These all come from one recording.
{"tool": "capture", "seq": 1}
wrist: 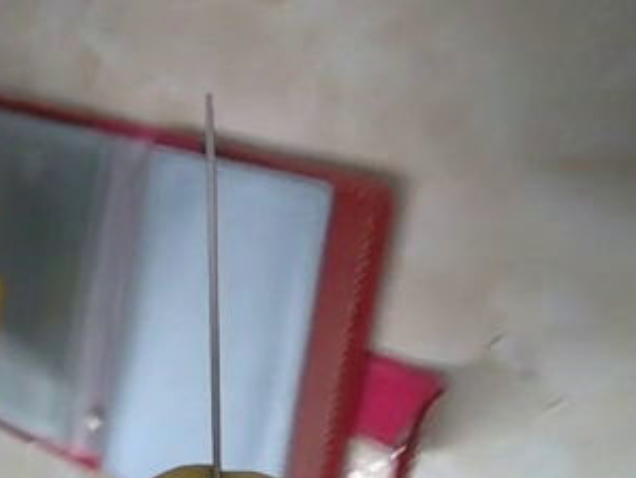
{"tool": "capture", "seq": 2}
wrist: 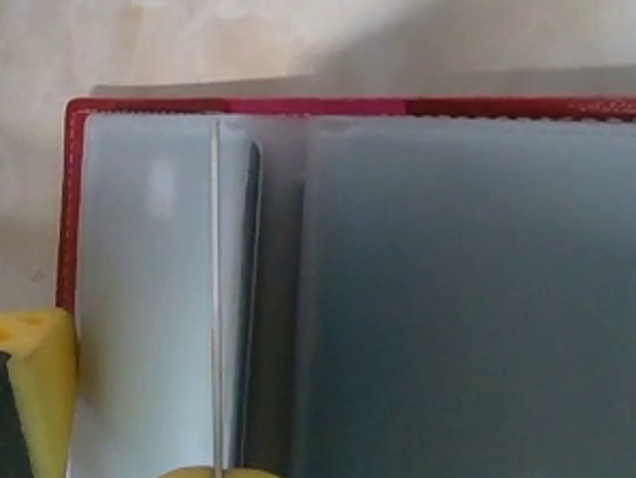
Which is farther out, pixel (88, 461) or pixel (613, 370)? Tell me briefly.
That's pixel (88, 461).

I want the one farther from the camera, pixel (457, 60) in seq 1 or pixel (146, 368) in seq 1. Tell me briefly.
pixel (146, 368) in seq 1

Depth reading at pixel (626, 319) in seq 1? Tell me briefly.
Its depth is about 0.184 meters.

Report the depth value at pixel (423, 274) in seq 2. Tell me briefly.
Roughly 0.125 meters from the viewpoint.

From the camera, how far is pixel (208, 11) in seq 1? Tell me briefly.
I'd say 0.229 meters.

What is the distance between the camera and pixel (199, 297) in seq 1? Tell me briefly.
The camera is 0.233 meters from pixel (199, 297) in seq 1.

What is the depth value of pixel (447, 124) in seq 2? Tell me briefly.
I'd estimate 0.123 meters.

